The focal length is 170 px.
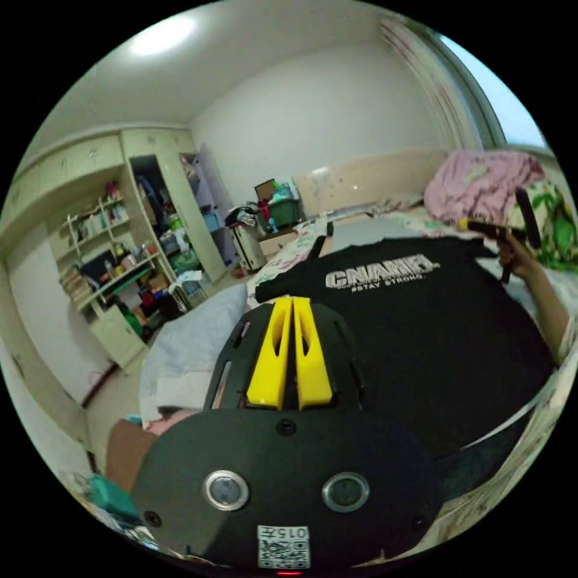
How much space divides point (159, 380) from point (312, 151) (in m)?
2.851

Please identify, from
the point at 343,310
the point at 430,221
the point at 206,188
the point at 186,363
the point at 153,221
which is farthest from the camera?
the point at 206,188

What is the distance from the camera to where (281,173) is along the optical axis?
87.48 inches

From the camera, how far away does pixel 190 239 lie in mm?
2246

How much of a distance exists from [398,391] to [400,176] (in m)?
2.612

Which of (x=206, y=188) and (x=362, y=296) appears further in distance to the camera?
(x=206, y=188)

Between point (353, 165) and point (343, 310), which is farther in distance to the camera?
point (353, 165)

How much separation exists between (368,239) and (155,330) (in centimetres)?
283.5

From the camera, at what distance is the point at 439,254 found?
1.612 feet

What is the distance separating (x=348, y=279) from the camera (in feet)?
1.875

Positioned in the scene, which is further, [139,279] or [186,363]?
[139,279]

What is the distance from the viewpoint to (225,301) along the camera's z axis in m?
0.495

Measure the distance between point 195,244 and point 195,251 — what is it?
0.114 m

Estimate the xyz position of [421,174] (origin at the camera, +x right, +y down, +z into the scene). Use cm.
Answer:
(177.5, -164.3, 151.3)

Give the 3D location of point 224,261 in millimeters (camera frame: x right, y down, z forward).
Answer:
(-1326, -687, 3174)

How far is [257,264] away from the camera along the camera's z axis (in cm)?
263.5

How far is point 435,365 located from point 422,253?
510mm

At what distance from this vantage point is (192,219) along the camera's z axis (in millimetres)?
2266

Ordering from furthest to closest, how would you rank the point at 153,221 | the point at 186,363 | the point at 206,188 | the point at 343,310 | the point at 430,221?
the point at 206,188 > the point at 153,221 > the point at 430,221 > the point at 343,310 > the point at 186,363

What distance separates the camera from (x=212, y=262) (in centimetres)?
267.1

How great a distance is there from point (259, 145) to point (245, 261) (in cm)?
192.9

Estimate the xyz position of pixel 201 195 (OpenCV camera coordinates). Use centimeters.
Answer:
(-170.7, -190.6, 263.1)

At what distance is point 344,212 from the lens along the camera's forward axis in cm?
209.3
